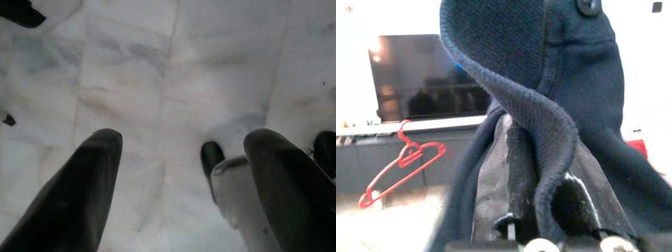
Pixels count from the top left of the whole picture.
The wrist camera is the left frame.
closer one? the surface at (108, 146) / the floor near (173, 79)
The surface at (108, 146).
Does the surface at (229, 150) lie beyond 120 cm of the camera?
Nope.
